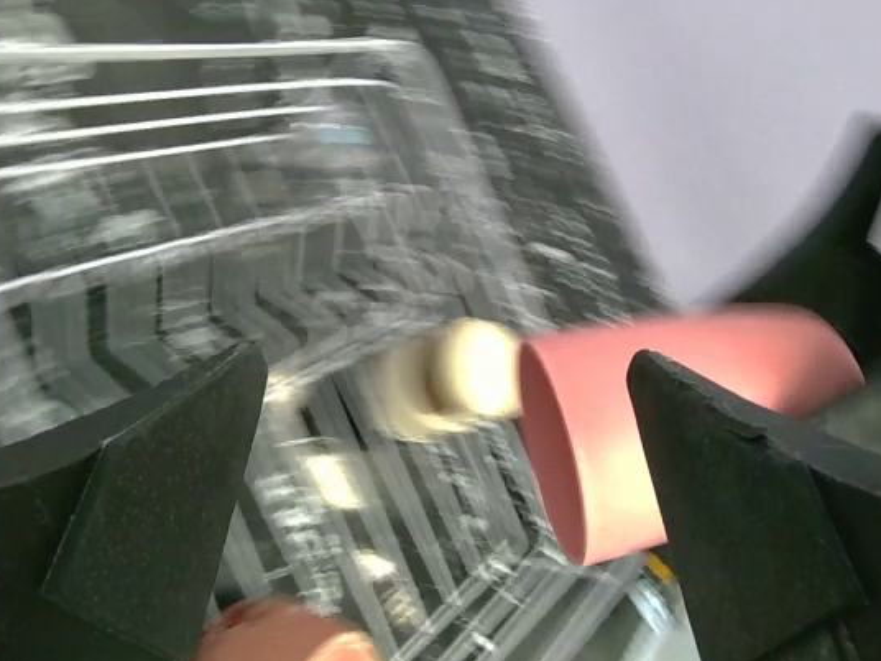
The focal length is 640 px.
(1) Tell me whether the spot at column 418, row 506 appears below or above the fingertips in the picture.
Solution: below
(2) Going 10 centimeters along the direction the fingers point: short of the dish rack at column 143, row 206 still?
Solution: yes
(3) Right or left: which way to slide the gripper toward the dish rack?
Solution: left
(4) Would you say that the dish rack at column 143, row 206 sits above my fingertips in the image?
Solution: yes
